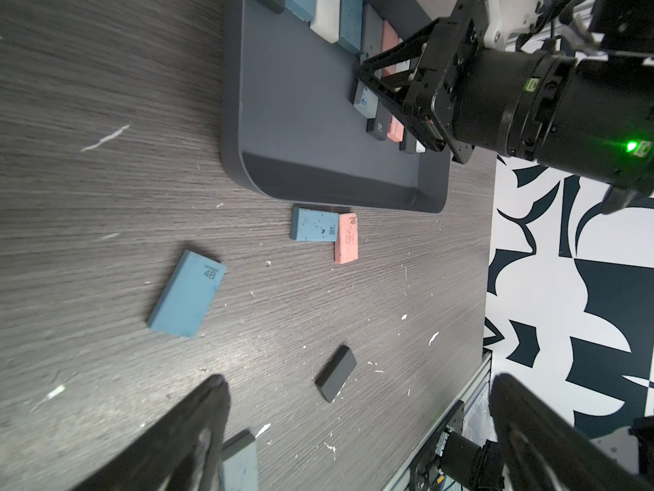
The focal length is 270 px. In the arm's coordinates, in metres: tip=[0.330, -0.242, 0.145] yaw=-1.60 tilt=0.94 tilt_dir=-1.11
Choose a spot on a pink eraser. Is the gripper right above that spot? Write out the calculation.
Pink eraser: pixel (346, 248)
Where the gripper would land: (209, 313)
Error right in the image: about 0.125 m
Error up in the image: about 0.027 m
Image right, in the arm's axes = (cos(yaw), sin(yaw)) = (cos(-1.60), sin(-1.60)) = (-0.029, -1.000)
Image up, in the arm's axes = (-sin(yaw), cos(yaw)) = (1.000, -0.029)
Move = error right * image right + error up * image up = 0.125 * (-0.029, -1.000) + 0.027 * (1.000, -0.029) = (0.023, -0.126) m
Target = tip + move = (0.330, -0.242) + (0.023, -0.126) = (0.353, -0.368) m
Length of the move = sqrt(0.023^2 + (-0.126)^2) = 0.128 m
Lined up (within 0.02 m)? 0.128 >= 0.02, so no
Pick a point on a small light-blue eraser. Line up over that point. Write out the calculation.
Small light-blue eraser: pixel (193, 283)
Where the gripper would land: (209, 313)
Error right in the image: about -0.009 m
Error up in the image: about 0.020 m
Image right, in the arm's axes = (cos(yaw), sin(yaw)) = (cos(-1.60), sin(-1.60)) = (-0.029, -1.000)
Image up, in the arm's axes = (-sin(yaw), cos(yaw)) = (1.000, -0.029)
Move = error right * image right + error up * image up = -0.009 * (-0.029, -1.000) + 0.020 * (1.000, -0.029) = (0.020, 0.008) m
Target = tip + move = (0.330, -0.242) + (0.020, 0.008) = (0.350, -0.234) m
Length of the move = sqrt(0.020^2 + 0.008^2) = 0.022 m
Lined up to begin with (within 0.02 m)? 0.022 >= 0.02, so no
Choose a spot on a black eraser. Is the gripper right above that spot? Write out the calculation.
Black eraser: pixel (329, 382)
Where the gripper would land: (209, 313)
Error right in the image: about 0.106 m
Error up in the image: about -0.093 m
Image right, in the arm's axes = (cos(yaw), sin(yaw)) = (cos(-1.60), sin(-1.60)) = (-0.029, -1.000)
Image up, in the arm's axes = (-sin(yaw), cos(yaw)) = (1.000, -0.029)
Move = error right * image right + error up * image up = 0.106 * (-0.029, -1.000) + (-0.093) * (1.000, -0.029) = (-0.096, -0.103) m
Target = tip + move = (0.330, -0.242) + (-0.096, -0.103) = (0.234, -0.345) m
Length of the move = sqrt((-0.096)^2 + (-0.103)^2) = 0.141 m
Lined up (within 0.02 m)? 0.141 >= 0.02, so no
